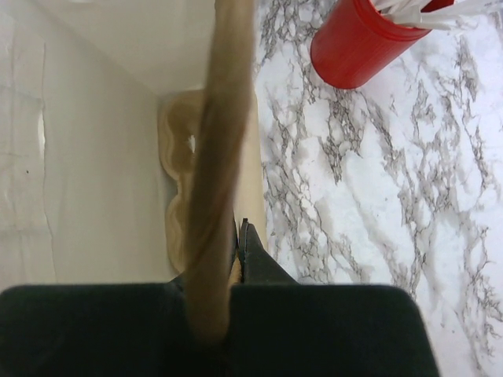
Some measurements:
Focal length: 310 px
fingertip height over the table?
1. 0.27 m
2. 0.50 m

1

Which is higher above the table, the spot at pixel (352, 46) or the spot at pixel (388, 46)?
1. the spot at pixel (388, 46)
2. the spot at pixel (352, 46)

1

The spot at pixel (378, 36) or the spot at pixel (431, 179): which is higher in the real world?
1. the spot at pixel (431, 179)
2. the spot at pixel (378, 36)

2

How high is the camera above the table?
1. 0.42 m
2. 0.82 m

1

